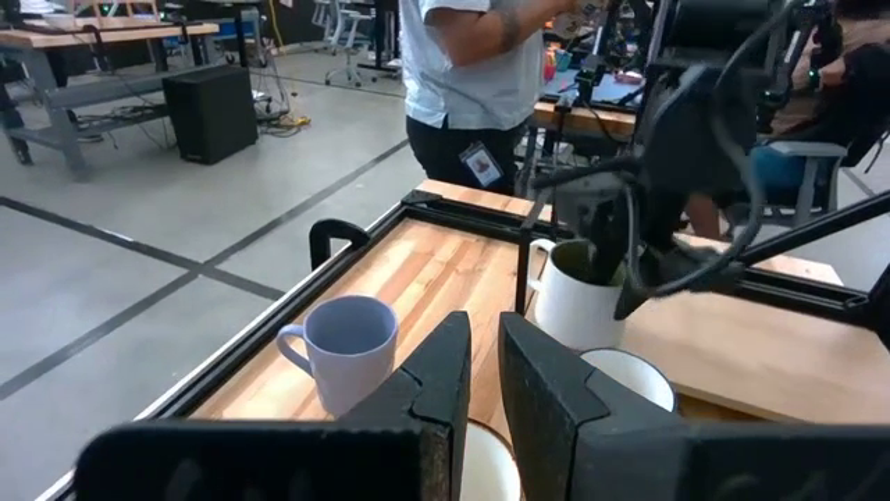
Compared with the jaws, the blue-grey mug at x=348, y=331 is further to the left in the image.
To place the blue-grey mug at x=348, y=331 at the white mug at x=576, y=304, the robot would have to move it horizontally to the right in the image.
